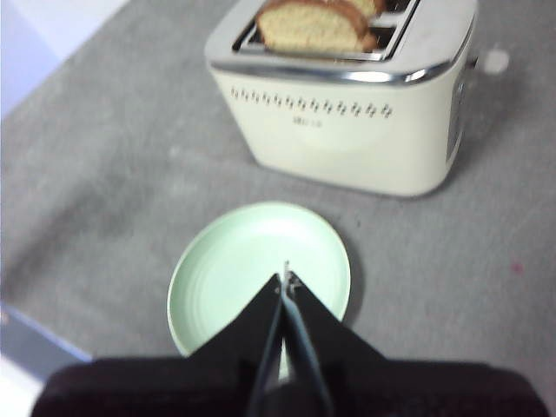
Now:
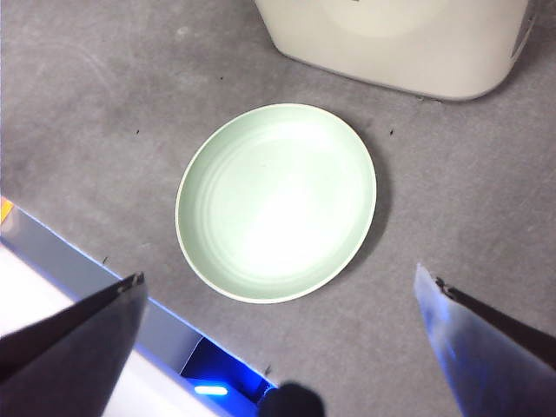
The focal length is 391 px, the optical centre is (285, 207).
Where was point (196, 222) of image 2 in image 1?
[186, 313]
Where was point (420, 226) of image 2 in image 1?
[392, 303]
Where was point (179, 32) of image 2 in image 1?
[172, 151]
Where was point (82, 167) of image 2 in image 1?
[76, 268]
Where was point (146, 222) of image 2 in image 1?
[136, 317]
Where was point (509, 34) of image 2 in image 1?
[439, 144]
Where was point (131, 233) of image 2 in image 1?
[121, 328]
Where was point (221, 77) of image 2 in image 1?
[210, 186]
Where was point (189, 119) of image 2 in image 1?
[180, 221]
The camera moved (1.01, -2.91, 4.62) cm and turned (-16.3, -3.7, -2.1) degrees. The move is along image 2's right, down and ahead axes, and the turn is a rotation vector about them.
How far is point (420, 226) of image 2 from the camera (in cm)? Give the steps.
Same point in image 1: (392, 303)
Lens distortion: small
Corrected for the turn = (392, 303) rotated by (16.3, 3.7, 2.1) degrees = (415, 195)
Disparity in y = 195 - 226 = -31 px
Pixels from centre = 195 - 207 = -12 px
Depth = (focal length * move down - pixels from centre * move ahead) / disparity = (391 * (-2.91) - (-12) * 4.62) / (-31) = (-1137.81 - (-55.44)) / (-31) = -1082.37 / (-31) = 34.9 cm
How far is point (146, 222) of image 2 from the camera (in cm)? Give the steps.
Same point in image 1: (136, 317)
Lens distortion: small
Corrected for the turn = (136, 317) rotated by (16.3, 3.7, 2.1) degrees = (167, 197)
Disparity in y = 197 - 222 = -25 px
Pixels from centre = 197 - 207 = -10 px
Depth = (focal length * move down - pixels from centre * move ahead) / disparity = (391 * (-2.91) - (-10) * 4.62) / (-25) = (-1137.81 - (-46.2)) / (-25) = -1091.61 / (-25) = 43.7 cm
